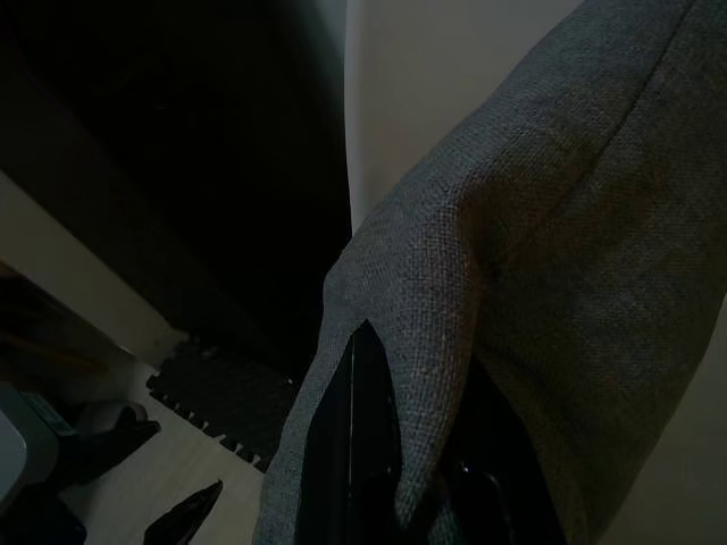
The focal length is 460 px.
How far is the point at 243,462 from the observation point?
3.098 feet

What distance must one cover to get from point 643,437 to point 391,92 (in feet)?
1.189

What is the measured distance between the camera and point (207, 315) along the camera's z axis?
34.39 inches

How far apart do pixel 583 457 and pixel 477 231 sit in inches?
2.24

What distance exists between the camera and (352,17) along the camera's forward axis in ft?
1.226

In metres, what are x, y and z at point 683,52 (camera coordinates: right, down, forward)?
(0.080, -0.054, 0.115)

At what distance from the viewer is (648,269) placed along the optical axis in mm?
106

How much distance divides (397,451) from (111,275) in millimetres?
1029

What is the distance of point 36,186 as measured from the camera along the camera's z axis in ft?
2.651

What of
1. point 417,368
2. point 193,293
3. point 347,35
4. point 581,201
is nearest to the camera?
point 417,368

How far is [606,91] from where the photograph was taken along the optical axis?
0.108 m

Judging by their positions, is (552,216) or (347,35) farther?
(347,35)

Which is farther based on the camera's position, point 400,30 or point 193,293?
point 193,293

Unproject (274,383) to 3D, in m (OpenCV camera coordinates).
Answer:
(-0.198, 0.256, 1.016)

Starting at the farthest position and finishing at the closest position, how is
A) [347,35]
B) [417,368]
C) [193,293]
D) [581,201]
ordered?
[193,293]
[347,35]
[581,201]
[417,368]

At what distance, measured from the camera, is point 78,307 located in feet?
3.047

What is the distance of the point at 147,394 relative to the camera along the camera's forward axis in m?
1.167

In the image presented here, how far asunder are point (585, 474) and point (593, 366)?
2.4 cm

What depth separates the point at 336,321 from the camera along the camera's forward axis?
4.68 inches

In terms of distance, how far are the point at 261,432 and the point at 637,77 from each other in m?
0.959

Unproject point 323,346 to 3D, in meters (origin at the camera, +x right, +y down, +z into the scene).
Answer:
(-0.011, 0.022, 0.128)

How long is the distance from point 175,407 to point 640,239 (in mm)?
1138

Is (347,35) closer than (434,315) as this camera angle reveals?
No
